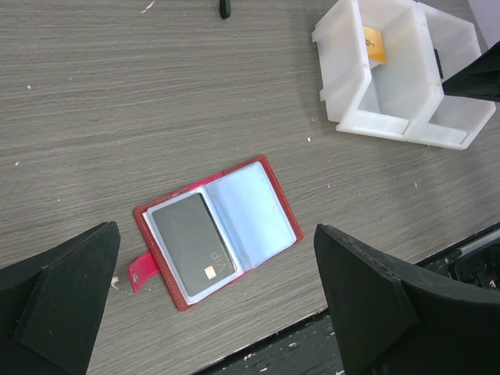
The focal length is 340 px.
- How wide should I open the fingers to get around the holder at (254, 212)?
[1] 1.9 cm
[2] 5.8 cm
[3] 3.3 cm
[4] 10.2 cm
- 4
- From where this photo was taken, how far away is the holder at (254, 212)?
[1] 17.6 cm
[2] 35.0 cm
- 2
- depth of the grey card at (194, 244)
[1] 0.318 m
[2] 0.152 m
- 1
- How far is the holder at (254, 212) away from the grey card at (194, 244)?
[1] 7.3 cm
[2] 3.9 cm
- 1
